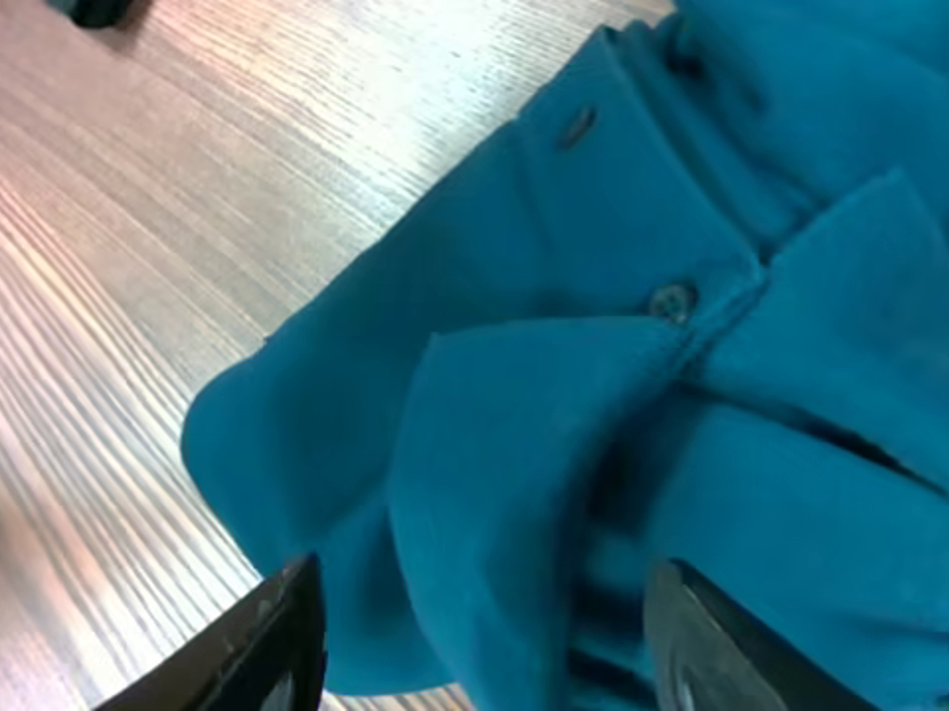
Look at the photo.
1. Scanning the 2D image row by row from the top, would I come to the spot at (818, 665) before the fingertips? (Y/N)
N.
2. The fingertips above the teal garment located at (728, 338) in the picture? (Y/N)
N.
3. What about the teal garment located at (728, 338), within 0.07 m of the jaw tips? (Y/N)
N.
